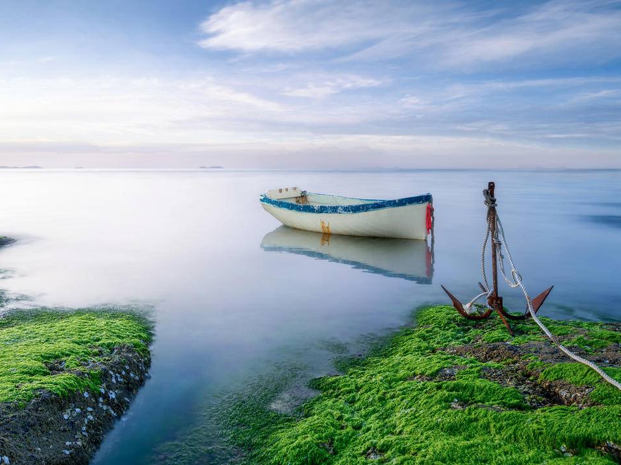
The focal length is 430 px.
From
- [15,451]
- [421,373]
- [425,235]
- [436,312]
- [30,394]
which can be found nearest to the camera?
[15,451]

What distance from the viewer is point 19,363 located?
6125mm

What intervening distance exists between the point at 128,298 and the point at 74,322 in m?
2.66

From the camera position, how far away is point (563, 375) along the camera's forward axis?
5.67 metres

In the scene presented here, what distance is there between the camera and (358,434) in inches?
212

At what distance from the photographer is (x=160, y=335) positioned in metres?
9.08

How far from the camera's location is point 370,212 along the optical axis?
19188 millimetres

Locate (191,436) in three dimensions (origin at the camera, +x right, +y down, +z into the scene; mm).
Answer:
(-1607, 2764, 5680)

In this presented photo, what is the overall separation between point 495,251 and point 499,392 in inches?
124

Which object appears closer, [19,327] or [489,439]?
[489,439]

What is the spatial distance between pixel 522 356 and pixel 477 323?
91.9 inches

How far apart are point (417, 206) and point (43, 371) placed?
15.5 metres

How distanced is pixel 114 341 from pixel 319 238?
14461 millimetres

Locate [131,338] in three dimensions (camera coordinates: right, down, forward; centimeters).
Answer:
(-354, 209, 823)

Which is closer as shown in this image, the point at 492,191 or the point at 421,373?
the point at 421,373

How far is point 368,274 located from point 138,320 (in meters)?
7.65

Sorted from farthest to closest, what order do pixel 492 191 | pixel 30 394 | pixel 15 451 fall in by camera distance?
1. pixel 492 191
2. pixel 30 394
3. pixel 15 451

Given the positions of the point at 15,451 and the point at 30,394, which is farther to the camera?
the point at 30,394

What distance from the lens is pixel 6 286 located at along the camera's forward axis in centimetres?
1208

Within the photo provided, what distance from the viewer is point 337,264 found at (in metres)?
16.2

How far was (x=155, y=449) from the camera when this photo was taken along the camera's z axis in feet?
17.8

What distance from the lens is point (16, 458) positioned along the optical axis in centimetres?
434

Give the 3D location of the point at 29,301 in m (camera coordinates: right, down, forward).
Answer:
(-7.40, 1.83, 10.81)
